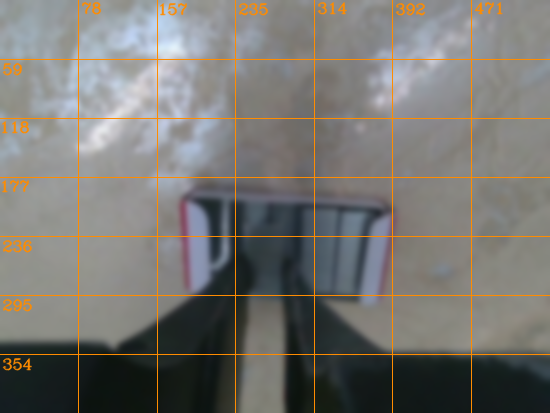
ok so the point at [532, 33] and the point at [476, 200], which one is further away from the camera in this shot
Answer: point at [476, 200]
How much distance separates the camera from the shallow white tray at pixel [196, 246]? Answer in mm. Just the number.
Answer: 146
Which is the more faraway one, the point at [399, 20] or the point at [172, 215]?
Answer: point at [172, 215]
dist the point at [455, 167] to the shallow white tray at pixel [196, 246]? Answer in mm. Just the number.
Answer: 94
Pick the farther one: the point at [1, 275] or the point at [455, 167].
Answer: point at [1, 275]
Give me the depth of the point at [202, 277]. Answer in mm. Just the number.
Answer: 151
